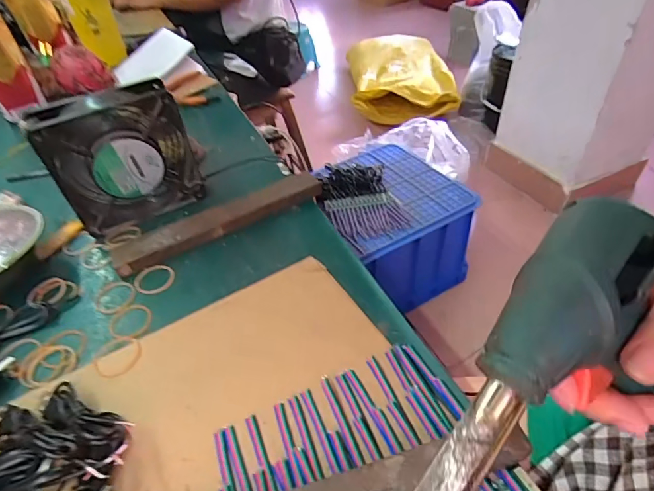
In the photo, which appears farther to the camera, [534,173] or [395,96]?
[395,96]

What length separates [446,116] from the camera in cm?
198.8

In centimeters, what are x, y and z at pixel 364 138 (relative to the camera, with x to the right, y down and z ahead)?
(16.6, -46.8, 180.7)

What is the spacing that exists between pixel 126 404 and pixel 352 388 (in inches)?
5.91

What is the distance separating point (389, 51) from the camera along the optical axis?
2.302 metres

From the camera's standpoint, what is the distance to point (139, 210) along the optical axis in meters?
0.426

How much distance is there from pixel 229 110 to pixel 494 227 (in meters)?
1.256

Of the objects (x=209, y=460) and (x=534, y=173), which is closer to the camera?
(x=209, y=460)

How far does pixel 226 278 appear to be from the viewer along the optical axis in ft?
1.190

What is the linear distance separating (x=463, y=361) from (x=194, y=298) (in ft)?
3.145

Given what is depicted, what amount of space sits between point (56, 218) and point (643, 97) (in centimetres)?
168.6

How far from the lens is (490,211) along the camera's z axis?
5.205 feet

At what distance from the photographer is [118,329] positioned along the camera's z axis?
32.7cm

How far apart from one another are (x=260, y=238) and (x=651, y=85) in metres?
1.594

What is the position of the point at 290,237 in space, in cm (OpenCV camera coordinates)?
(-3.4, -0.8, 39.3)

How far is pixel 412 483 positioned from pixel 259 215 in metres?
0.270

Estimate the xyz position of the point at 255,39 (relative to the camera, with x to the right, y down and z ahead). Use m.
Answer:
(-0.193, -0.558, 1.119)

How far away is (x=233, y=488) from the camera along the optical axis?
0.760 feet

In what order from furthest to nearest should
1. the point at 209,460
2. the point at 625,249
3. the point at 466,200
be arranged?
the point at 466,200
the point at 209,460
the point at 625,249

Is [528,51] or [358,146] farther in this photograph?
[358,146]

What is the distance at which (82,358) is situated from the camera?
0.310 meters

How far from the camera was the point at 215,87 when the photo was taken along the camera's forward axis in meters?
0.648

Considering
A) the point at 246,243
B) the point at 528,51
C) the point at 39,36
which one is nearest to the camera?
the point at 246,243
